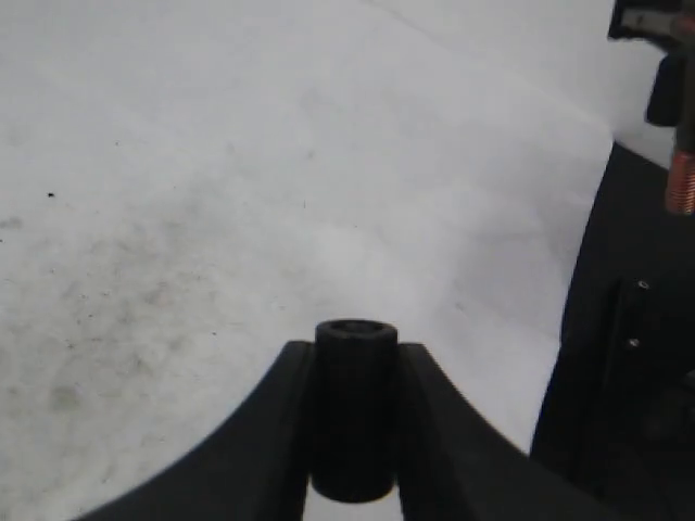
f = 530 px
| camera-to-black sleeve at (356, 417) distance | 4 inches |
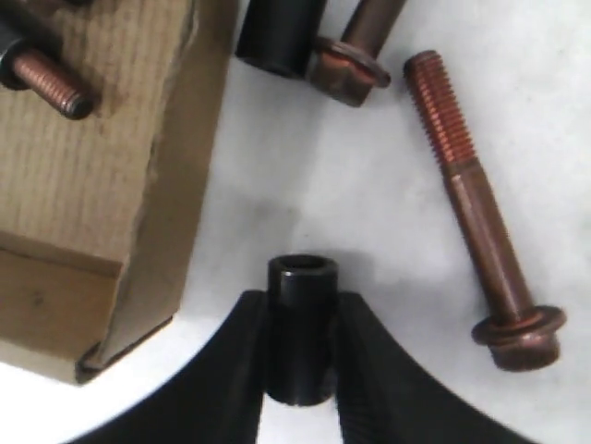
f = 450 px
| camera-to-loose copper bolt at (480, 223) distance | 4 inches |
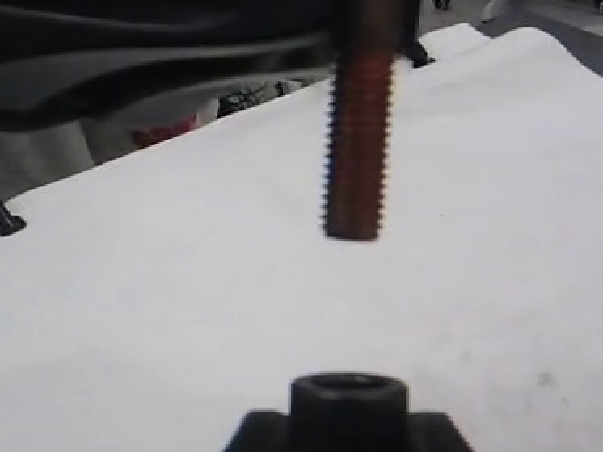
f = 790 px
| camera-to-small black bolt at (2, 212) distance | 27 inches |
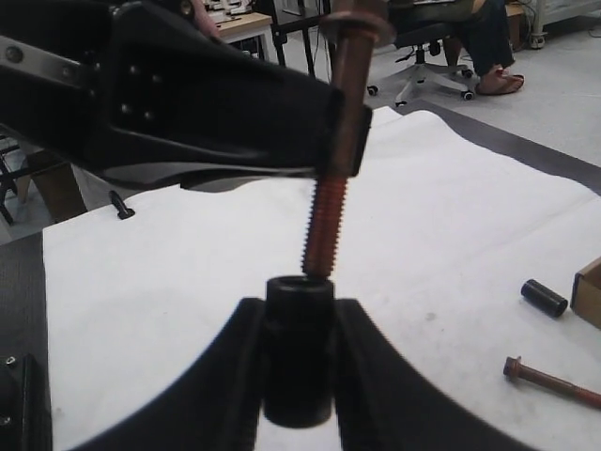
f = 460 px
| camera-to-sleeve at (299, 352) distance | 4 inches |
